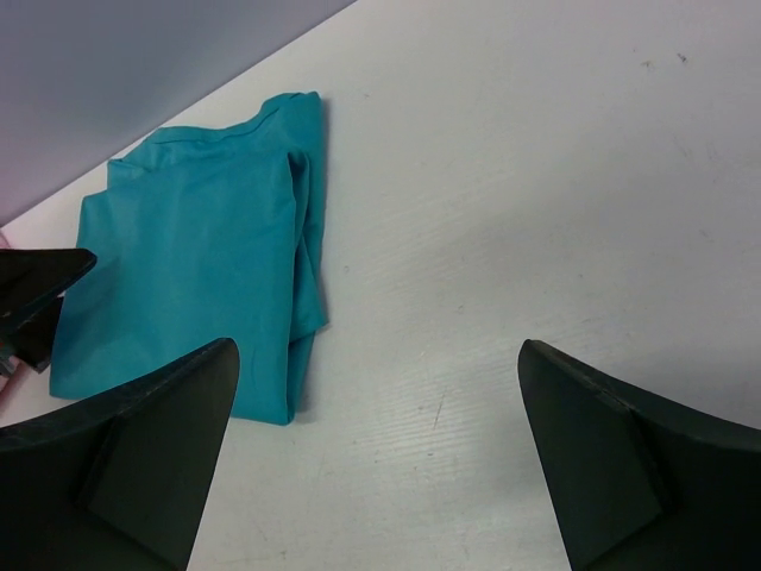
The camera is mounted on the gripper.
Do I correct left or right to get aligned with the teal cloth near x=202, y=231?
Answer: Left.
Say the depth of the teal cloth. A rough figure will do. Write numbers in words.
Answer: Thirty-five centimetres.
